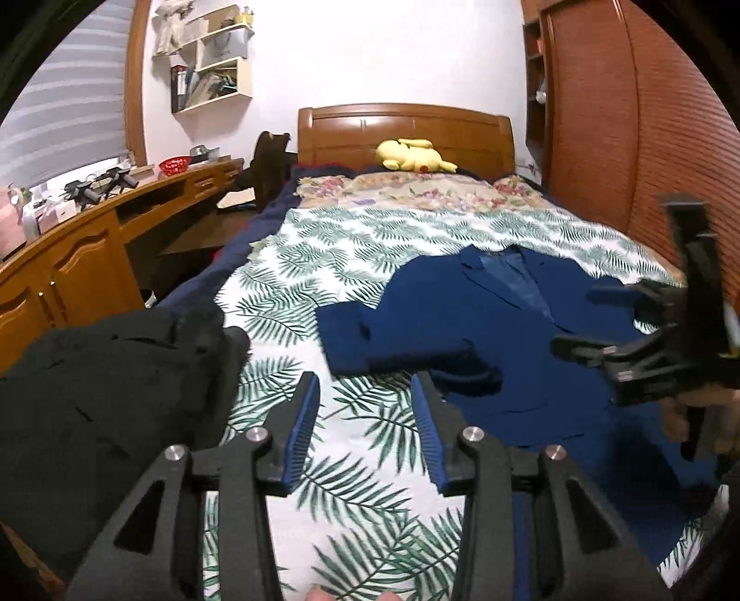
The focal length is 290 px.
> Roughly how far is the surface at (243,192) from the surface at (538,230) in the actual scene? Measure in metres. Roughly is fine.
1.50 m.
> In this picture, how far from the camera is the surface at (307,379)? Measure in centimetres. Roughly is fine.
11 cm.
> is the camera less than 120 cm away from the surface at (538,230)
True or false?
True.
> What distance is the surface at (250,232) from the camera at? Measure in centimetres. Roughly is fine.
83 cm.
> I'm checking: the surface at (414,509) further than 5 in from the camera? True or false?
True.
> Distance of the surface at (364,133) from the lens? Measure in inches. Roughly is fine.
63 in.
